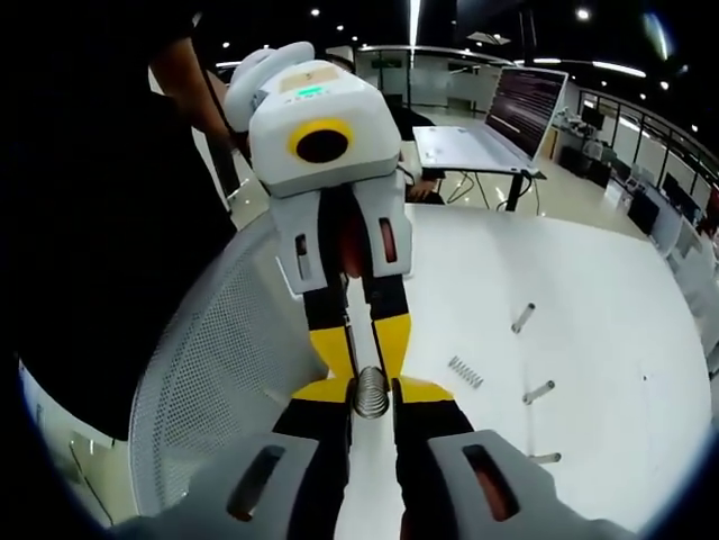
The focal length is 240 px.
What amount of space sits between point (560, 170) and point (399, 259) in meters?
4.83

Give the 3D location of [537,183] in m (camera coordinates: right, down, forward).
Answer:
(2.248, -1.212, 2.419)

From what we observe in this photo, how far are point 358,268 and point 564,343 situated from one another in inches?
13.74

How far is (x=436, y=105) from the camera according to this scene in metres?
4.42

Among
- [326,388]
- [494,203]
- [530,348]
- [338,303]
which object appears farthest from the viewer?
[494,203]

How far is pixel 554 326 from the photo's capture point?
0.29 m

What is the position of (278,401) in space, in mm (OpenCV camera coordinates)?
(-122, 169, 272)

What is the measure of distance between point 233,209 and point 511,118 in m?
2.61

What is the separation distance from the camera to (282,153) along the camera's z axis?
0.291 ft

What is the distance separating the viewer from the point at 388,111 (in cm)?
8.3

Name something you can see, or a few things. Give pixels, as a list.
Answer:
- spring (372,393)

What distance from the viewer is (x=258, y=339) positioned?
0.26 m

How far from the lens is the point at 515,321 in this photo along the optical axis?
12.18 inches

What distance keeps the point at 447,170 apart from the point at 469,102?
18.935 ft

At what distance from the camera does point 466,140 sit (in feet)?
1.67

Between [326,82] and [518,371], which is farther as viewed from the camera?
[518,371]

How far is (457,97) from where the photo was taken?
4127mm

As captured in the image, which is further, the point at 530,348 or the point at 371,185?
the point at 530,348
